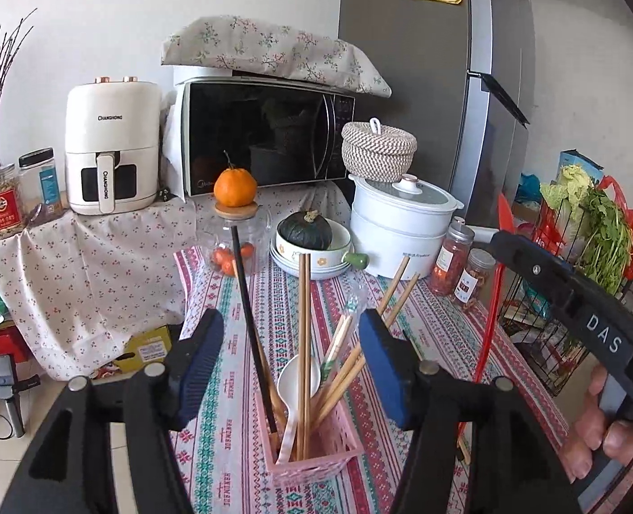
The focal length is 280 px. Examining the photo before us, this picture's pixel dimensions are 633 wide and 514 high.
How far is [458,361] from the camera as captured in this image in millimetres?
386

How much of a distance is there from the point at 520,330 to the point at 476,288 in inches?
9.99

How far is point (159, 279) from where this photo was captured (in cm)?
59.2

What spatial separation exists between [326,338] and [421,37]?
2.759 ft

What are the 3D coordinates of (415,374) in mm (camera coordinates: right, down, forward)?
(33, 38, 80)

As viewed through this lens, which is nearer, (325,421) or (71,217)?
(325,421)

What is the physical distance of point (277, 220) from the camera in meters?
0.739

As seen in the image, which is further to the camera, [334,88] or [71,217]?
[334,88]

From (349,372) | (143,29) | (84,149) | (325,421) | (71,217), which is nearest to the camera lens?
(349,372)

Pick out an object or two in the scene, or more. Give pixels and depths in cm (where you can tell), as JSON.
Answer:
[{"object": "dark squash", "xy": [307, 231], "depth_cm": 50.3}, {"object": "glass jar", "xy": [256, 229]}, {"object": "patterned tablecloth", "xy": [230, 457], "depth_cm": 22.8}, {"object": "white spoon", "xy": [289, 383], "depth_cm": 20.8}, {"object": "pink slotted basket", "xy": [325, 450], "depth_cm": 23.9}, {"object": "microwave", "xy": [266, 137], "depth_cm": 56.9}]

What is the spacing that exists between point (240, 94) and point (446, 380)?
57.3cm

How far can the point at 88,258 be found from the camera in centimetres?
44.8

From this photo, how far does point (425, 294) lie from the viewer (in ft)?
1.767

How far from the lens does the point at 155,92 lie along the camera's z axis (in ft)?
1.434

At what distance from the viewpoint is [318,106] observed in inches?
23.73

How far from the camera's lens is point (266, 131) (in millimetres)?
561

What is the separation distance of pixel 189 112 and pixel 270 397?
489 millimetres

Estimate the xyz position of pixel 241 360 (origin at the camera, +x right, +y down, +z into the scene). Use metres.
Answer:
(-0.099, 0.140, 0.346)
